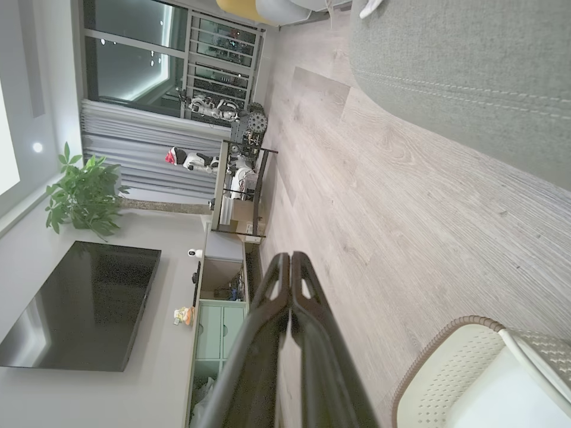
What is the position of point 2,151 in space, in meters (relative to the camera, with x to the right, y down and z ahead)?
(-2.807, -0.618, 2.896)

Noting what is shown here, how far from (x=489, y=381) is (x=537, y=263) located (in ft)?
0.65

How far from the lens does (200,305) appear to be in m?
1.96

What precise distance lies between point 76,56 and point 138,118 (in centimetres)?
86.3

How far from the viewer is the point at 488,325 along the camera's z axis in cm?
37.6

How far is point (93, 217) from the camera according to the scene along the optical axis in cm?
324.1

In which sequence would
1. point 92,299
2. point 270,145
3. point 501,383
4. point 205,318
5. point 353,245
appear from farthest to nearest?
point 270,145 > point 92,299 > point 205,318 > point 353,245 > point 501,383

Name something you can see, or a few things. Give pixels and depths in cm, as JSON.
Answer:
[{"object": "cabinet", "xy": [217, 327], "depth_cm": 184.6}, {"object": "potted plant", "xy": [84, 193], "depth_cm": 321.2}, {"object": "TV", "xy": [81, 302], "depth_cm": 228.6}]

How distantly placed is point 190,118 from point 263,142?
51.47 inches

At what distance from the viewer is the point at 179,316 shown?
2202mm

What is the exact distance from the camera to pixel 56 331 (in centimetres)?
205.8

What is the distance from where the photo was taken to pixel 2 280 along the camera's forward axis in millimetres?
2357

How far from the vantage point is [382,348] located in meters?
0.82

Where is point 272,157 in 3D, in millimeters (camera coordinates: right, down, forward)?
(-120, -520, 2740)

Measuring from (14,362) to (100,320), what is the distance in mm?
521

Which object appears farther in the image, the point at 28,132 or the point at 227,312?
the point at 28,132

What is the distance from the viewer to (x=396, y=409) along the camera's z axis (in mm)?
502

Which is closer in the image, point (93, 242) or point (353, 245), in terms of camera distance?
point (353, 245)
